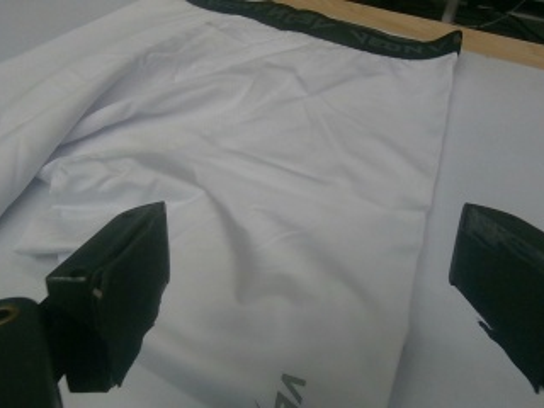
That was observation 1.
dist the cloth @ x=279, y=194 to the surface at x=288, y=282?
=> Around 2.3 inches.
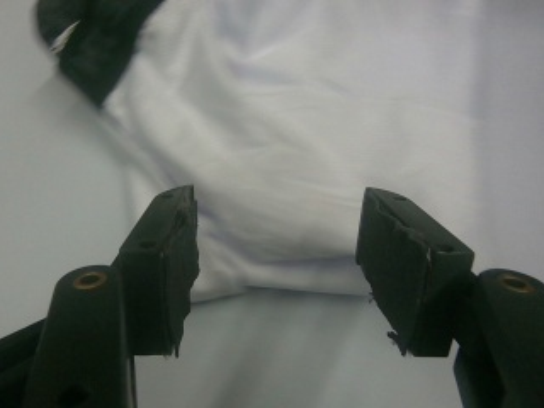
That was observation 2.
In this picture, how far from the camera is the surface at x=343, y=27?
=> Around 9.9 inches.
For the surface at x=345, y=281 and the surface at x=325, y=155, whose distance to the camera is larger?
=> The surface at x=325, y=155.
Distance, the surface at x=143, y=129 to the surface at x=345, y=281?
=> Around 5.3 inches.
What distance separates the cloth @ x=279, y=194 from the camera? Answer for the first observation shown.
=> Around 8.8 inches.
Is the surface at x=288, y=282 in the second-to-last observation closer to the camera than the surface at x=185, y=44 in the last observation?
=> Yep.
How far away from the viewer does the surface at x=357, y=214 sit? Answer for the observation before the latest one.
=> Around 8.4 inches.
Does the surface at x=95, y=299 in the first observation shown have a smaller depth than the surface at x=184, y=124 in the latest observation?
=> Yep.
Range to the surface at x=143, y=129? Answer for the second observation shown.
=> Around 7.9 inches.
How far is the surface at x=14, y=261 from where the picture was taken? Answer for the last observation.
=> Around 7.7 inches.
